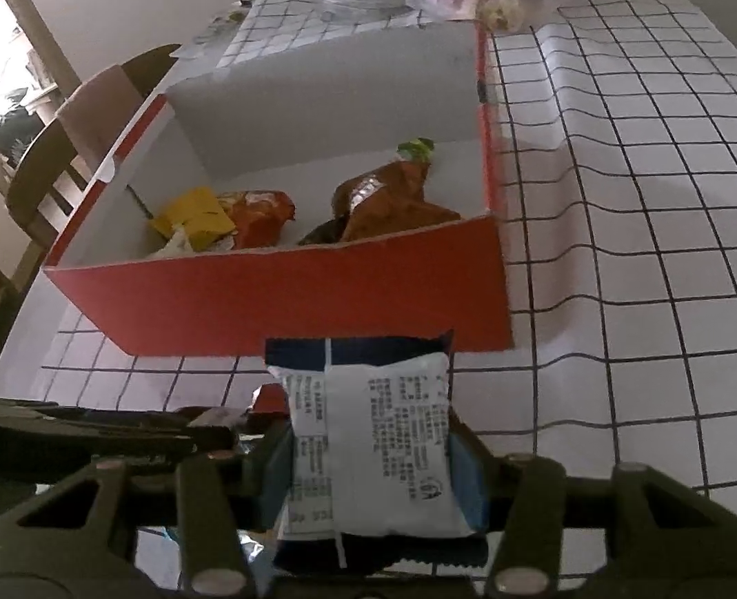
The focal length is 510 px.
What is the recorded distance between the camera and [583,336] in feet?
0.88

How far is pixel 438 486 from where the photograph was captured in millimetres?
124

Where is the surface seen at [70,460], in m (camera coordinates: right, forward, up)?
(-0.113, 0.164, -0.060)

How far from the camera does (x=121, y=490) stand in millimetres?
76

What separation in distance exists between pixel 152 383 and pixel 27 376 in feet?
0.54

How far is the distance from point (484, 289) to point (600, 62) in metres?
0.35

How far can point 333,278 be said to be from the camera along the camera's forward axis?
23.7cm

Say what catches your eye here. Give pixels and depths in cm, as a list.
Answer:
- white packet (374, 439): 13.2 cm
- brown bag (384, 201): 30.2 cm
- orange bag (256, 214): 36.2 cm
- yellow bag (194, 218): 36.5 cm

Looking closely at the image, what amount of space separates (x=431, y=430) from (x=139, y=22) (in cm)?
122.8

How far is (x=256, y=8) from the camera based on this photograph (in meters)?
0.76

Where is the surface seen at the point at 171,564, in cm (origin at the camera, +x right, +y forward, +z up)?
(-11.5, 25.4, -15.2)

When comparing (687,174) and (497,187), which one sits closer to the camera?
(497,187)

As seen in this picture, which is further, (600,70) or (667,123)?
(600,70)

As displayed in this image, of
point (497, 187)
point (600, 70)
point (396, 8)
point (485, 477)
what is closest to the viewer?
point (485, 477)

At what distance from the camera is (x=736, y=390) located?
0.22 m

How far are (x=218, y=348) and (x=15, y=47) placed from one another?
3.25 m

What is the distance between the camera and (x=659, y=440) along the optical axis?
0.22 meters

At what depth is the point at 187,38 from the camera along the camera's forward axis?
3.359ft
